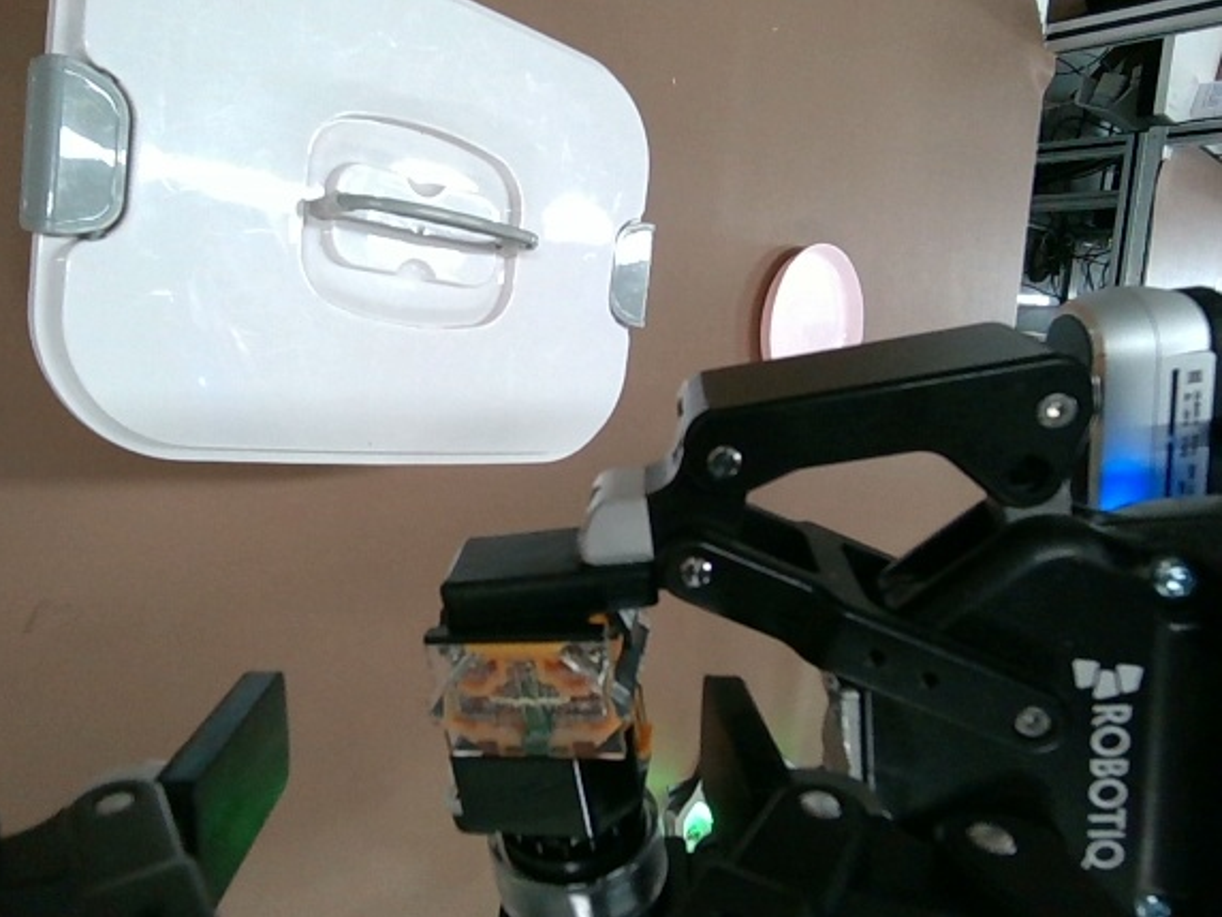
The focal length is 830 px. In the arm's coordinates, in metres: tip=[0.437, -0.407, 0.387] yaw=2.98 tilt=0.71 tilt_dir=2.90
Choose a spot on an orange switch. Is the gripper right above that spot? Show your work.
Orange switch: pixel (528, 695)
Where the gripper would land: (493, 730)
Error right in the image ≈ -0.009 m (measured parallel to the ground, though from here the point appears right of the landing spot)
Error up in the image ≈ 0.020 m
Image right, in the arm's axes = (cos(yaw), sin(yaw)) = (cos(2.98), sin(2.98)) = (-0.987, 0.161)
Image up, in the arm's axes = (-sin(yaw), cos(yaw)) = (-0.161, -0.987)
Move = error right × image right + error up × image up = -0.009 × (-0.987, 0.161) + 0.020 × (-0.161, -0.987) = (0.006, -0.021) m
New position = tip + move = (0.437, -0.407) + (0.006, -0.021) = (0.443, -0.428) m
Distance to move = √(0.006² + (-0.021)²) = 0.022 m
Lined up (within 0.02 m)? 0.022 ≥ 0.02, so no
